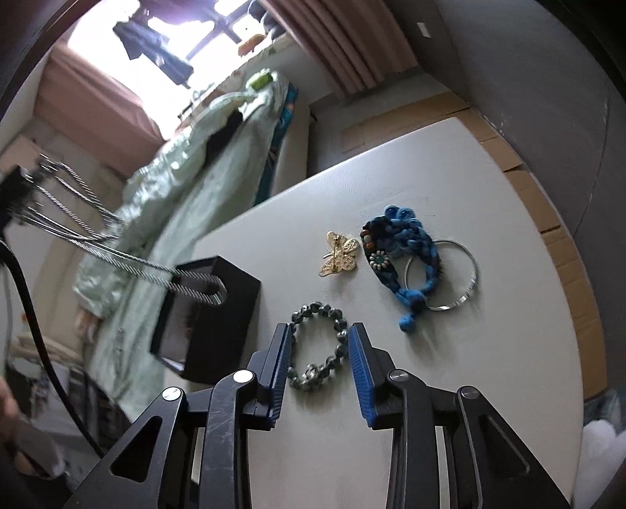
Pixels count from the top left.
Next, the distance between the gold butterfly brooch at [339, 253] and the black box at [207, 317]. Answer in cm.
12.5 centimeters
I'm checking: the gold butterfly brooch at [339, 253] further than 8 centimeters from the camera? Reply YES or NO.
YES
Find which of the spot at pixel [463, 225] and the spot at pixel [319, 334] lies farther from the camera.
the spot at pixel [319, 334]
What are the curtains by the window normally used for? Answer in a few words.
Blocking light and giving privacy
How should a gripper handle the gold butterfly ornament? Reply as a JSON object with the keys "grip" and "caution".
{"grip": "pinch it gently by its body", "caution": "avoid bending the thin wings"}
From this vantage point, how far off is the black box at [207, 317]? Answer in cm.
19.0 centimeters
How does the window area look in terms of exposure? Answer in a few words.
Overexposed and very bright
